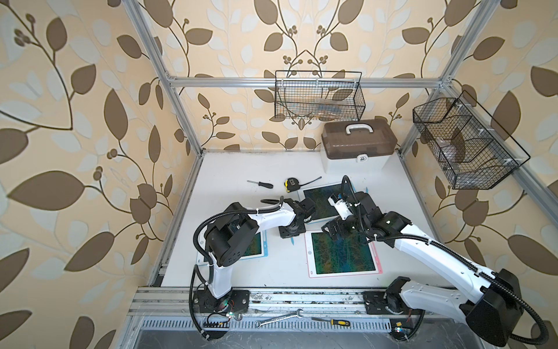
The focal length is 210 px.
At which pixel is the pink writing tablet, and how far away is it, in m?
(349, 254), 0.865 m
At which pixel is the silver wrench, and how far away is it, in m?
(258, 323), 0.721 m
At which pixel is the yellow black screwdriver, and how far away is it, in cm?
(339, 322), 71.5 cm
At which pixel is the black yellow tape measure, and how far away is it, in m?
(291, 184), 1.048 m
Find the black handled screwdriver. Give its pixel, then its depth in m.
(269, 186), 1.061 m
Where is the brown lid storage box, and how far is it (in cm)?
(347, 149), 109.2 cm
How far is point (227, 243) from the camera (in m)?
0.496
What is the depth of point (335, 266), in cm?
83.2
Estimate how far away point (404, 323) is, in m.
0.728
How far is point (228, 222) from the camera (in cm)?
51.4
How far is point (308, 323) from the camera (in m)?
0.723
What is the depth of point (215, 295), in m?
0.622
